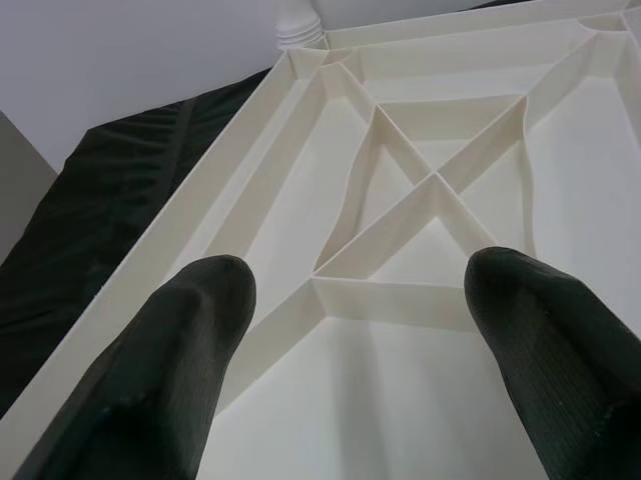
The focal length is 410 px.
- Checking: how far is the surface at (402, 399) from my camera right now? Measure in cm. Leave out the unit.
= 16.6
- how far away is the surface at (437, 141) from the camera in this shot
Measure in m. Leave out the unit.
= 0.280
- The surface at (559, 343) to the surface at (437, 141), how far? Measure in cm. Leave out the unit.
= 23.4
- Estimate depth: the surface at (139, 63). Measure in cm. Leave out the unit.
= 46.5
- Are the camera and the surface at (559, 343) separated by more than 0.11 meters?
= no
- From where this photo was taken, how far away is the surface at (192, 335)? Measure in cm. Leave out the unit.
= 6.6
